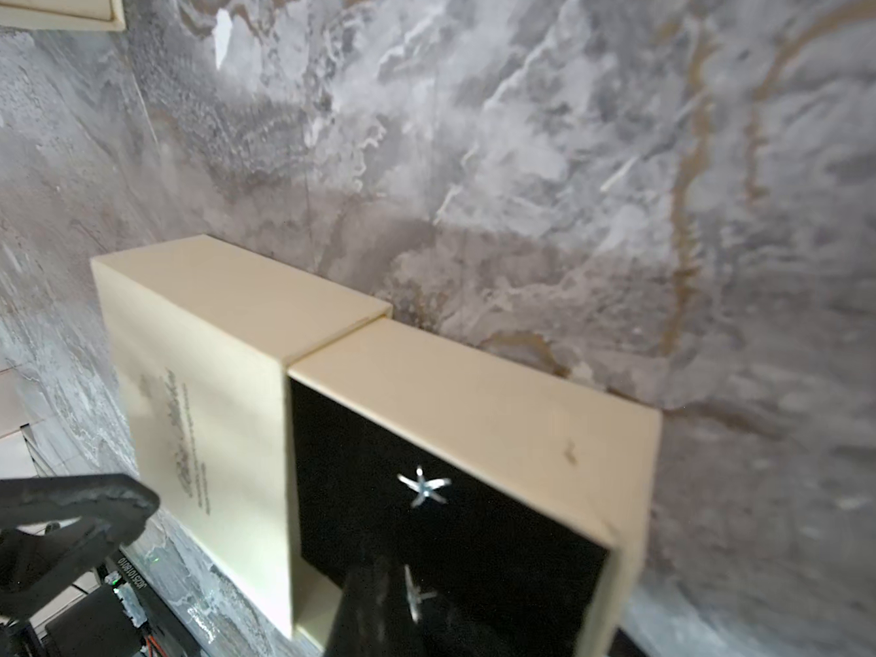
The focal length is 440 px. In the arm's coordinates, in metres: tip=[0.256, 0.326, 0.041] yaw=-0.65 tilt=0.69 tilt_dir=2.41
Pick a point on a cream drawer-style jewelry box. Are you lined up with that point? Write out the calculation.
Cream drawer-style jewelry box: pixel (208, 334)
Spot straight below the gripper: (447, 514)
Error right in the image ≈ -0.041 m
Error up in the image ≈ 0.048 m
Image right, in the arm's axes = (cos(yaw), sin(yaw)) = (cos(-0.65), sin(-0.65)) = (0.796, -0.605)
Image up, in the arm's axes = (-sin(yaw), cos(yaw)) = (0.605, 0.796)
Move = error right * image right + error up * image up = -0.041 * (0.796, -0.605) + 0.048 * (0.605, 0.796) = (-0.004, 0.063) m
New position = tip + move = (0.256, 0.326) + (-0.004, 0.063) = (0.252, 0.389) m
Distance to move = sqrt((-0.004)^2 + 0.063^2) = 0.063 m
Lined up (within 0.02 m)? 0.063 >= 0.02, so no
